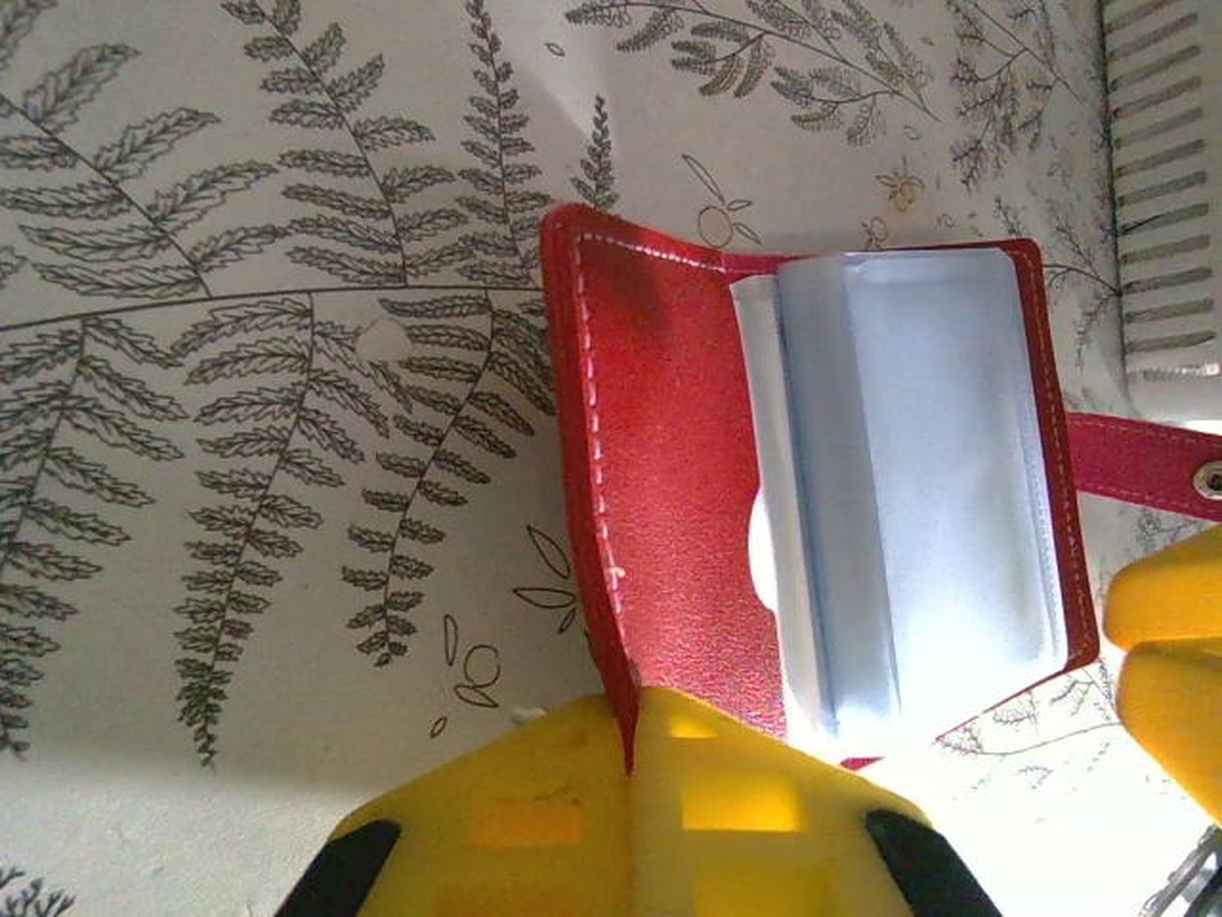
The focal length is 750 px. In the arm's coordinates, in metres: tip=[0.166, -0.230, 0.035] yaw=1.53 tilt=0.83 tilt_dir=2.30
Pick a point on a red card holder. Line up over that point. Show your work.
Red card holder: at (684, 629)
Where the gripper would land: (539, 701)
Offset right in the picture ~ 0.015 m
Offset up in the picture ~ 0.011 m
Picture right, in the arm's axes = (cos(yaw), sin(yaw)) = (cos(1.53), sin(1.53)) = (0.041, 0.999)
Picture up, in the arm's axes = (-sin(yaw), cos(yaw)) = (-0.999, 0.041)
Move = offset right * picture right + offset up * picture up = 0.015 * (0.041, 0.999) + 0.011 * (-0.999, 0.041) = (-0.010, 0.015) m
Target = tip + move = (0.166, -0.230) + (-0.010, 0.015) = (0.156, -0.215) m
Distance to move = sqrt((-0.010)**2 + 0.015**2) = 0.018 m
Lined up already (within 0.02 m)? 0.018 < 0.02, so yes
